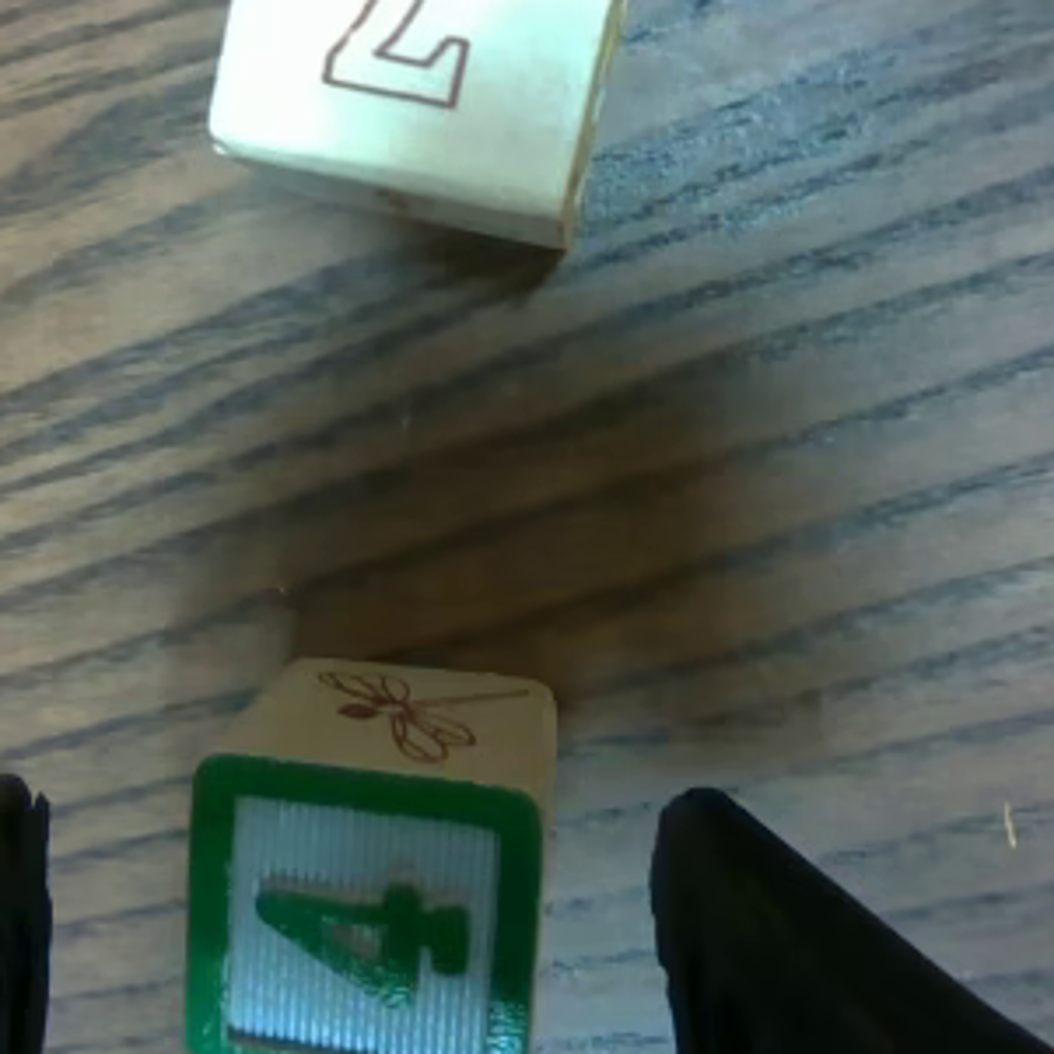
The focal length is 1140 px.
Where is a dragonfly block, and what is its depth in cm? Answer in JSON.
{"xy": [376, 779], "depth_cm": 9.4}
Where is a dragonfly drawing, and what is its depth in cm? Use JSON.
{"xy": [432, 733], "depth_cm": 10.4}
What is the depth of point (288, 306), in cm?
12.4
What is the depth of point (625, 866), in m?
0.121
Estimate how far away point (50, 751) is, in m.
0.133
